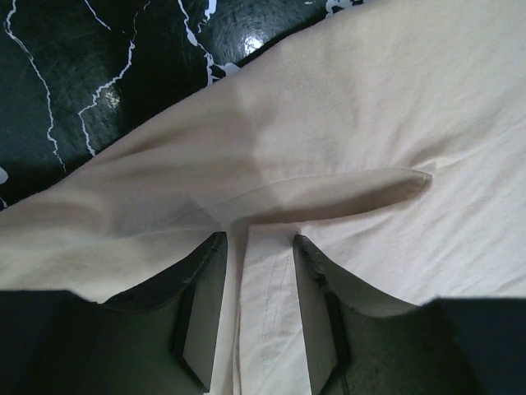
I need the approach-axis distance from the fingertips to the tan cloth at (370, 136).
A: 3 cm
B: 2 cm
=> A
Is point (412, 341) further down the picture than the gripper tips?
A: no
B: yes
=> B
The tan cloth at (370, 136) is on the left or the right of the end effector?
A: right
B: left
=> A
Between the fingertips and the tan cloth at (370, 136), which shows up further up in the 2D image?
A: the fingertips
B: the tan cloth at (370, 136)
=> B
